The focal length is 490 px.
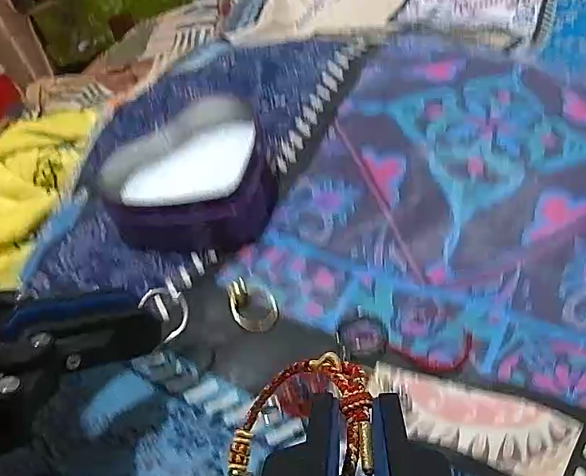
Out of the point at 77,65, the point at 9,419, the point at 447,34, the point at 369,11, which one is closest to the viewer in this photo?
the point at 9,419

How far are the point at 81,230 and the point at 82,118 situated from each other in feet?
1.109

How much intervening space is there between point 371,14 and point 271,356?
1.619 ft

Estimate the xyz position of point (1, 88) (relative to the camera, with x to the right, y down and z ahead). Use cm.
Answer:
(-77.8, -41.1, 110.9)

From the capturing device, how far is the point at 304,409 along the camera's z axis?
18.0 cm

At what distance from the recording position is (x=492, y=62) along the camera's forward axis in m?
0.287

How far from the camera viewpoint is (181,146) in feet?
0.952

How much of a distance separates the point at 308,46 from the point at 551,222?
8.66 inches

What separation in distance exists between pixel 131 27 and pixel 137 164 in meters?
1.179

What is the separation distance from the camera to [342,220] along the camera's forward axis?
0.799ft

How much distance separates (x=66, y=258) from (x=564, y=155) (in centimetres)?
28.3

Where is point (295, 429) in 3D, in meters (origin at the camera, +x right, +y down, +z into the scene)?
(0.000, 0.071, 0.176)

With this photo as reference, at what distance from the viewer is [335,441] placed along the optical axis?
0.313 feet

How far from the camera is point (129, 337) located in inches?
6.88

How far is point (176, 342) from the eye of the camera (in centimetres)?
21.3

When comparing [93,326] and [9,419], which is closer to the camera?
[9,419]

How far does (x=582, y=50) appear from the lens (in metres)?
0.434

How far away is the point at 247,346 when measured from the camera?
0.676 feet

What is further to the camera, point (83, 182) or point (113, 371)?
point (83, 182)

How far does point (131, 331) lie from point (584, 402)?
17.3cm

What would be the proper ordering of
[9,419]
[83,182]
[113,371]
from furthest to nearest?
[83,182]
[113,371]
[9,419]

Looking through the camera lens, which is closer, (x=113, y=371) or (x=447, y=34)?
(x=113, y=371)

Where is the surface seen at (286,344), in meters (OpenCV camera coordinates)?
(-0.003, 0.044, 0.204)
